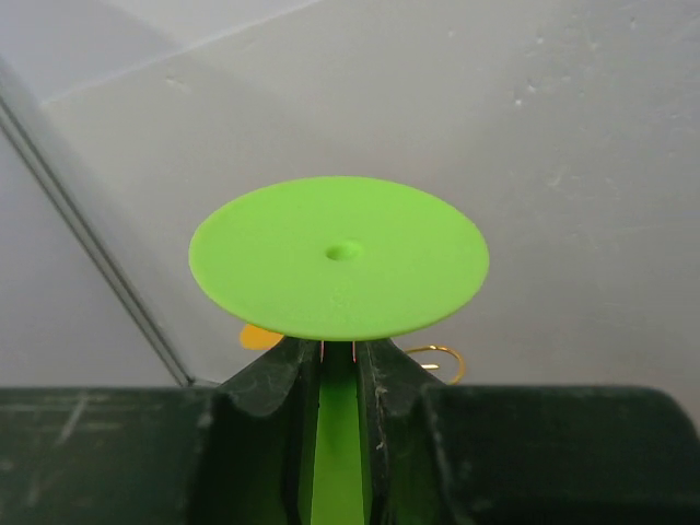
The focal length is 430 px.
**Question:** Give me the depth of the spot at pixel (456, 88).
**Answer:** about 384 mm

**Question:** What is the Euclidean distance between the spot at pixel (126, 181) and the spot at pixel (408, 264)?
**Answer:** about 677 mm

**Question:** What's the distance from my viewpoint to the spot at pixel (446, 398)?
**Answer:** about 35 mm

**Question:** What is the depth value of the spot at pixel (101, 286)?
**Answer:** about 813 mm

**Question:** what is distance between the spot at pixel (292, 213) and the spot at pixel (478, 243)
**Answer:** about 51 mm

